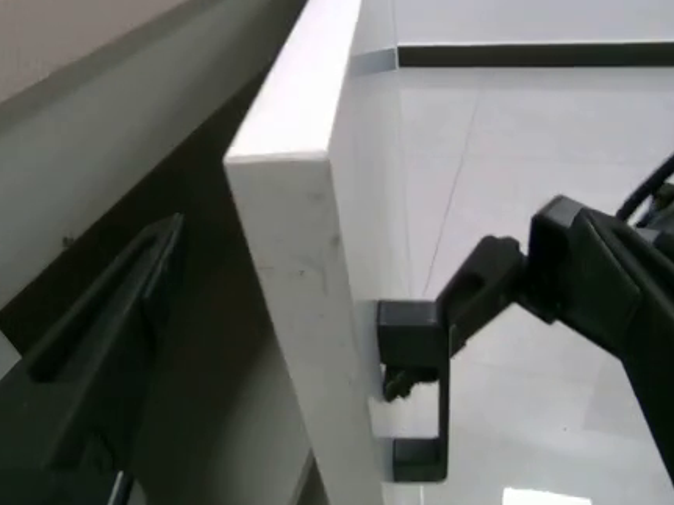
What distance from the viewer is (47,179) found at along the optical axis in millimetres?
163

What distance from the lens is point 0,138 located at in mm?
145

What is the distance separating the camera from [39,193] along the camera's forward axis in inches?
6.37

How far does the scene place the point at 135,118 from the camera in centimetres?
19.3

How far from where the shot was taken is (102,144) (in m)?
0.180
